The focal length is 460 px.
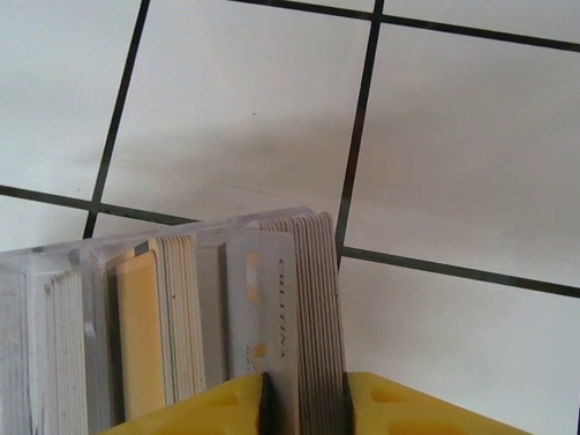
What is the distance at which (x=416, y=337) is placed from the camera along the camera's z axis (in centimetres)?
17.0

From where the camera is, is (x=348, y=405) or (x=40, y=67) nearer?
(x=348, y=405)

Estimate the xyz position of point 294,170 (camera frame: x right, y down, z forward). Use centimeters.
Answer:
(0.2, -1.9, 18.4)

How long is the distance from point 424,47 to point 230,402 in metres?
0.165

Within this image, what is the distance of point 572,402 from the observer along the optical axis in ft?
0.537

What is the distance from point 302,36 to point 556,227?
0.128 m

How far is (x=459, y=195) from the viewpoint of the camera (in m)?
0.179

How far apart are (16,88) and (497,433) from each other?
0.215m

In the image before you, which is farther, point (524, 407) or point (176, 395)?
point (524, 407)

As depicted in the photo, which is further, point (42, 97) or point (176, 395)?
point (42, 97)

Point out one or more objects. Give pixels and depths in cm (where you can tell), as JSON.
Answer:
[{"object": "clear box", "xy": [13, 353]}, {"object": "credit cards", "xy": [314, 295]}, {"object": "gold-yellow card", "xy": [141, 320], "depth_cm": 12.2}]

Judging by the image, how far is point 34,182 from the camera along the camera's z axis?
7.41 inches

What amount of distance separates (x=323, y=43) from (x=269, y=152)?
52mm

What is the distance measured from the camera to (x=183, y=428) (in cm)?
7.0

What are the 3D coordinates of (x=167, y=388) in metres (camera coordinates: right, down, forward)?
(-0.031, 0.044, 0.115)

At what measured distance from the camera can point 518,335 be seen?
169mm

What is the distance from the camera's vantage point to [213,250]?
114 millimetres

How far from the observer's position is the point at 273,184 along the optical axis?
183mm
